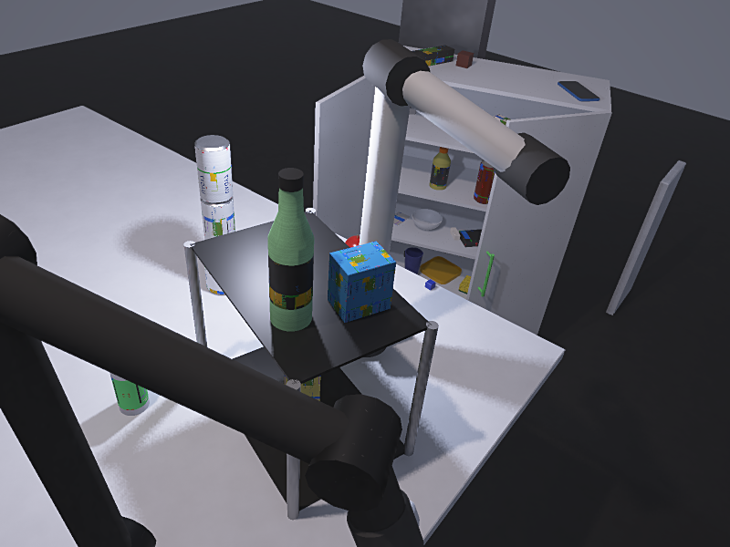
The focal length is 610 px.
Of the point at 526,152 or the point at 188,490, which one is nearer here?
the point at 526,152

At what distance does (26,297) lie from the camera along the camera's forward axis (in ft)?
1.553

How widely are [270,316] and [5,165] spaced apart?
1313 millimetres

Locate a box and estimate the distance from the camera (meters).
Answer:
(360, 281), 0.834 meters

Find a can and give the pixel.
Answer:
(213,169)

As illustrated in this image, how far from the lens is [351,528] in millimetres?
564

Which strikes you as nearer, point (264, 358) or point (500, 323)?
point (264, 358)

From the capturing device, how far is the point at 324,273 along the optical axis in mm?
955

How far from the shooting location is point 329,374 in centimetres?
118.4

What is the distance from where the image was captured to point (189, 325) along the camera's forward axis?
4.167 ft

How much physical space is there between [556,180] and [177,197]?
1.133 metres

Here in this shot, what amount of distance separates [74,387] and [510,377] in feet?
2.739

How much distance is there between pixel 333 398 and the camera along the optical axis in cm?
113.6

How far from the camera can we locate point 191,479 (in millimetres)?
987

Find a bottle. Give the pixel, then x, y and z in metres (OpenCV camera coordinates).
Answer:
(290, 256), at (-0.094, -0.021, 0.768)

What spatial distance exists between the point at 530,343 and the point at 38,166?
4.740 feet

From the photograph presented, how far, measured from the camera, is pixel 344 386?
1.163 metres

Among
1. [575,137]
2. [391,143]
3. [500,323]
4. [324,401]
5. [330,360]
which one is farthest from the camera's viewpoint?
[575,137]

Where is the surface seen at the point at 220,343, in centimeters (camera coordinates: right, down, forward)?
(-29.5, 14.2, 123.7)

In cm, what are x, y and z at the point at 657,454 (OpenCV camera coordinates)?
(99.0, 61.3, 205.2)
